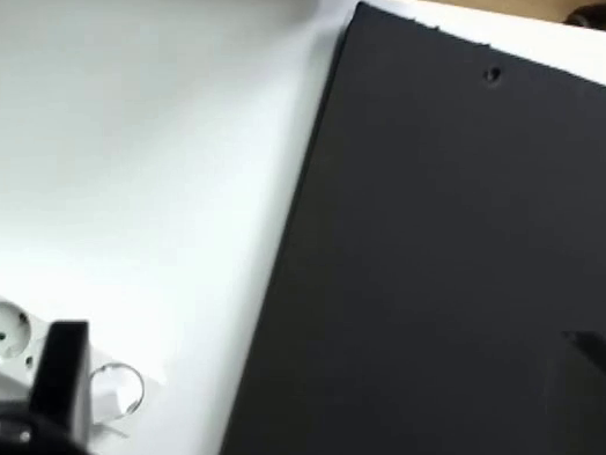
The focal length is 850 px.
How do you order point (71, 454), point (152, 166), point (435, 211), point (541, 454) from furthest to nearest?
point (541, 454) → point (435, 211) → point (152, 166) → point (71, 454)

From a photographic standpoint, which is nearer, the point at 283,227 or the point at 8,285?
the point at 8,285

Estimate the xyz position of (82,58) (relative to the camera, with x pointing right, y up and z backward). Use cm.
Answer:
(-13.7, 10.6, -51.8)

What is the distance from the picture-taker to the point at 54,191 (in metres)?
0.527

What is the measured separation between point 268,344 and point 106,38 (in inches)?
9.39

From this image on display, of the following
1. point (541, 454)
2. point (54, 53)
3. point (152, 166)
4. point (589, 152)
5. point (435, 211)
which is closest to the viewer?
point (54, 53)

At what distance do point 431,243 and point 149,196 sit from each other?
214mm

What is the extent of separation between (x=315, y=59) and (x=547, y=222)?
225 mm

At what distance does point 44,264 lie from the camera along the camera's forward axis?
1.748ft

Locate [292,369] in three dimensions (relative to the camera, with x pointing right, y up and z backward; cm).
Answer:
(-0.9, -10.3, -61.6)

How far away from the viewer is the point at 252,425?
0.613 m

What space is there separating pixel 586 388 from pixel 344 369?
484 mm

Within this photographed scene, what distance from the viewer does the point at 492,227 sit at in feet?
2.152

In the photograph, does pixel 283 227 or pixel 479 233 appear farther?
pixel 479 233

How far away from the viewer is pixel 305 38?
573 mm

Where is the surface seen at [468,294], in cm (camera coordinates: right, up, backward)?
(12.1, -5.1, -66.1)

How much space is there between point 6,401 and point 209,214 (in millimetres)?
187

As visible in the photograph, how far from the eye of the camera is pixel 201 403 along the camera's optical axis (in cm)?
59.6

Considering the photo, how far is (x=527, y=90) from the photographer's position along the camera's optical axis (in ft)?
2.112

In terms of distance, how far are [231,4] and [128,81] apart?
0.272 feet

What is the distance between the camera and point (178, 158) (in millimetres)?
554

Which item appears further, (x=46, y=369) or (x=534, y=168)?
(x=534, y=168)

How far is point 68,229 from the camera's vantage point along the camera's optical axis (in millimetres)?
535
